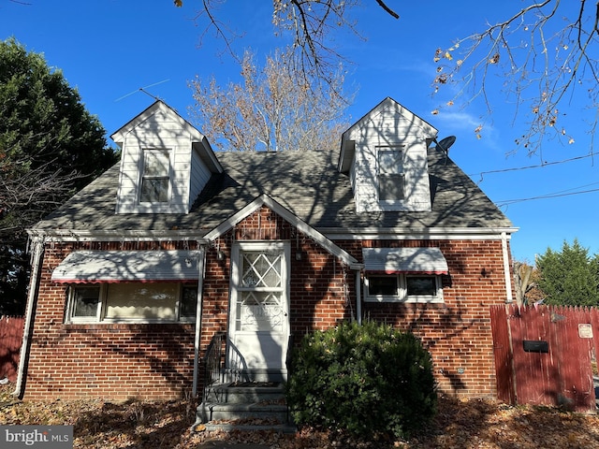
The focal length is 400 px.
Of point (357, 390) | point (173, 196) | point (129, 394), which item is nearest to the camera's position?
point (357, 390)

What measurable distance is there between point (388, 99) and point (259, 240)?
17.3 feet

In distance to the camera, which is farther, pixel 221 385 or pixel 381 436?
pixel 221 385

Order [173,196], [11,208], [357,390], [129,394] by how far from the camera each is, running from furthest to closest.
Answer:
[11,208]
[173,196]
[129,394]
[357,390]

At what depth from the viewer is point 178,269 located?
27.5ft

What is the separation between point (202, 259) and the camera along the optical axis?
8117 millimetres

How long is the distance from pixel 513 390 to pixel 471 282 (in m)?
2.24

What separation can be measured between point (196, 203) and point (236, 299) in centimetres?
326

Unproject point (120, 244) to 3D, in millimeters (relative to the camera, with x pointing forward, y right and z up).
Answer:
(9055, -4076, -458)

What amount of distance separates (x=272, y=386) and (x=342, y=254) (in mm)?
2764

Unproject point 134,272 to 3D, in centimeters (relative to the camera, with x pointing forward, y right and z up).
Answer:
(837, -347, -101)

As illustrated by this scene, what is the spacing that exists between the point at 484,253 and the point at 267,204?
4.94 m

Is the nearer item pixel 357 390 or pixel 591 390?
pixel 357 390

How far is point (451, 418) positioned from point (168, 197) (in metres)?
7.75

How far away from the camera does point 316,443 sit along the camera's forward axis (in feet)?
18.4

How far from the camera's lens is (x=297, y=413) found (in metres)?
5.75

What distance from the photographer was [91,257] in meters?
8.71

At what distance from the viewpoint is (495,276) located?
8.75 m

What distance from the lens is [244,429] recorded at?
6.09 m

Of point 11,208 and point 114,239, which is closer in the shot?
point 114,239

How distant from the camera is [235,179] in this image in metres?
11.6

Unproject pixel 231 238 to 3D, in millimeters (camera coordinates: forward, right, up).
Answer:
(8195, -1397, -279)

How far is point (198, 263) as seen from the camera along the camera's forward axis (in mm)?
8391
